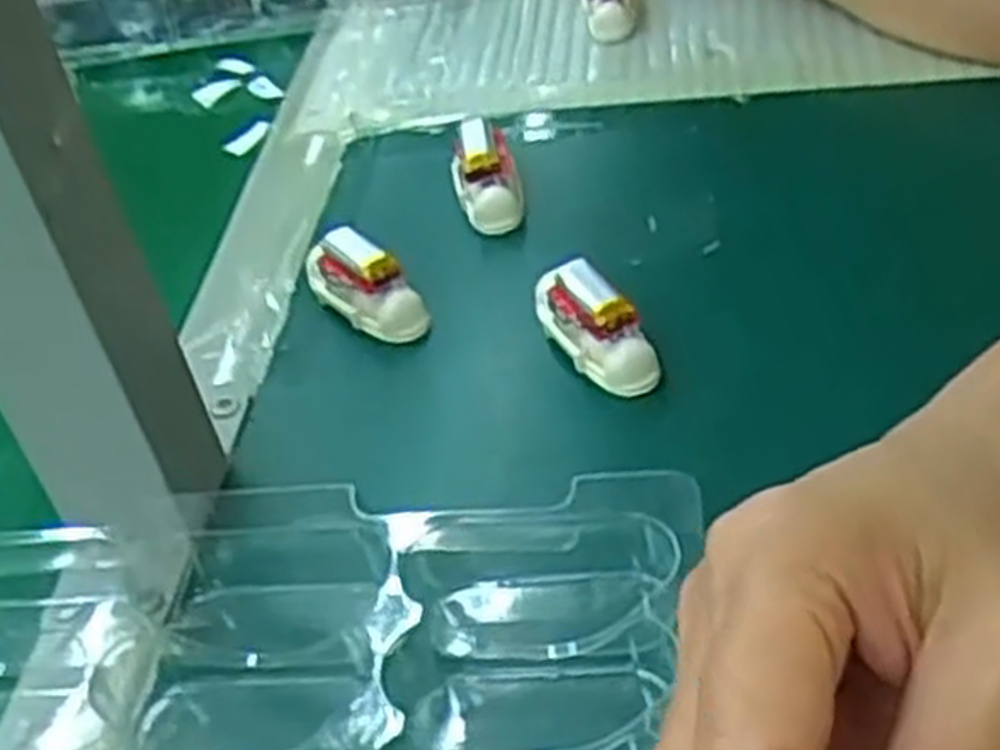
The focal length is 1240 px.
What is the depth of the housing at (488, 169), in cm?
50.1
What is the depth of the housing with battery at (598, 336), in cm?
41.9
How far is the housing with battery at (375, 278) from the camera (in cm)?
45.3
